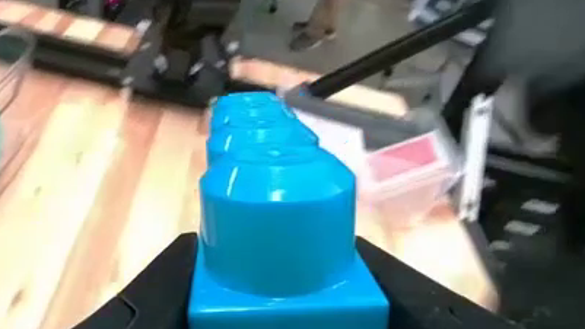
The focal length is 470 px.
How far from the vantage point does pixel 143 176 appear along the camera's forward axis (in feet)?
1.534

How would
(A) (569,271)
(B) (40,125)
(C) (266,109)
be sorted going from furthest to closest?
(B) (40,125) → (A) (569,271) → (C) (266,109)

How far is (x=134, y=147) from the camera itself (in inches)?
19.67

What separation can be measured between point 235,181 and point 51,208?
379 millimetres

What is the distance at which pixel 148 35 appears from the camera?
67.6 centimetres

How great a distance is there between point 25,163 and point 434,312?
17.84 inches

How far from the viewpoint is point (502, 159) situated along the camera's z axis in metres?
0.705

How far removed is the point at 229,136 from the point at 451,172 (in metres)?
0.444

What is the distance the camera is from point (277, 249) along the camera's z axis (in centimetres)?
7.4

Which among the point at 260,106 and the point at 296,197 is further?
the point at 260,106

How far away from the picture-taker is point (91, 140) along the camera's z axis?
48.8 cm

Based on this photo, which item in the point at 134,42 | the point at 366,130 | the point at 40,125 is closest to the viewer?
the point at 40,125

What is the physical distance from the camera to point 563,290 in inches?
6.17

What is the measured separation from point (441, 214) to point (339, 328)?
1.757 feet

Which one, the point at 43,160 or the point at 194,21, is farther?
the point at 194,21

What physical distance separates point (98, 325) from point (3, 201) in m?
0.393

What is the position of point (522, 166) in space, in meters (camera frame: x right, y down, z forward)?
(0.319, 0.004, 0.705)

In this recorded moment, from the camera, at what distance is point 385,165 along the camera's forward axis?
0.548 metres

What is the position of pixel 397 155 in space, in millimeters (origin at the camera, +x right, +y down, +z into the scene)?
(116, -10, 554)

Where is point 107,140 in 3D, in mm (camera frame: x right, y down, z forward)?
(-203, -27, 497)

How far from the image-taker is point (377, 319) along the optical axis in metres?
0.075

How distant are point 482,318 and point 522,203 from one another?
711mm

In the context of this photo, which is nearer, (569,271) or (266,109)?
(266,109)
